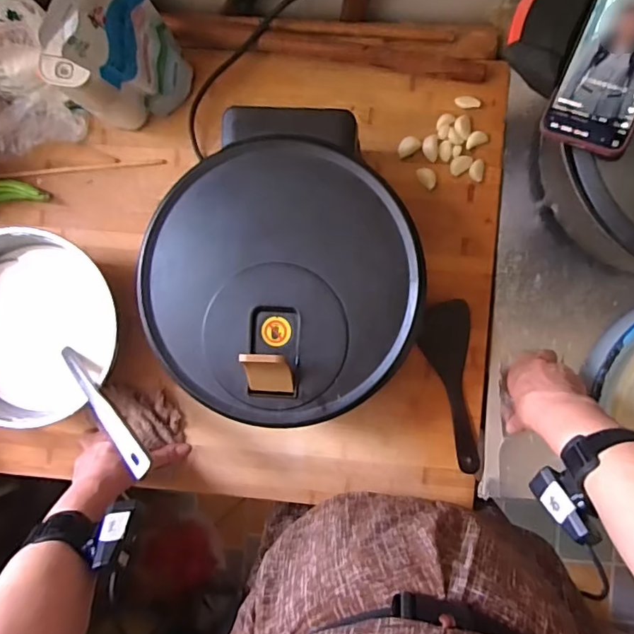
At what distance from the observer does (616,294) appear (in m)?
0.581

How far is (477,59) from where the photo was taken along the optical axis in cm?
59.0

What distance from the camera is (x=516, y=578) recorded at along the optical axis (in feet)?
1.281

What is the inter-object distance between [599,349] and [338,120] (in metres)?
0.408

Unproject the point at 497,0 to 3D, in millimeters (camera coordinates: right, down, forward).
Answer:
(218, -375, 586)

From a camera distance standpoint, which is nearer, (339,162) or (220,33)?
(339,162)

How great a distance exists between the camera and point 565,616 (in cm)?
38.1

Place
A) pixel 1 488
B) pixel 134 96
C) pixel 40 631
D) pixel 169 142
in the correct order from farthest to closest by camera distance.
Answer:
pixel 1 488 > pixel 169 142 > pixel 134 96 > pixel 40 631

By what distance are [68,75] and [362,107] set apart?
325mm

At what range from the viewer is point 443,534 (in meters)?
0.420

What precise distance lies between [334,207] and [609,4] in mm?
308

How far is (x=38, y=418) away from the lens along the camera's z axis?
62.8 centimetres

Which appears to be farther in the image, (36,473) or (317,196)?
(36,473)

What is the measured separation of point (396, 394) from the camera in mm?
620

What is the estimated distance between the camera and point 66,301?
684mm

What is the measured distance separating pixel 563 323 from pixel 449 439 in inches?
7.86

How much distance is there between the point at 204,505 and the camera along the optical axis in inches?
57.22

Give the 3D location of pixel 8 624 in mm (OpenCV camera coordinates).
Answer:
(-225, 228, 394)

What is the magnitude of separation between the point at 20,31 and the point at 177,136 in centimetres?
18.1

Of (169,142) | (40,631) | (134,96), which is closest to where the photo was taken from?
(40,631)

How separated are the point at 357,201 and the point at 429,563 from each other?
33.1 cm

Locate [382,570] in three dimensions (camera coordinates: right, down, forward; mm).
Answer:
(53, 196, 384)

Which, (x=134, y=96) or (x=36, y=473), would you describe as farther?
(x=36, y=473)
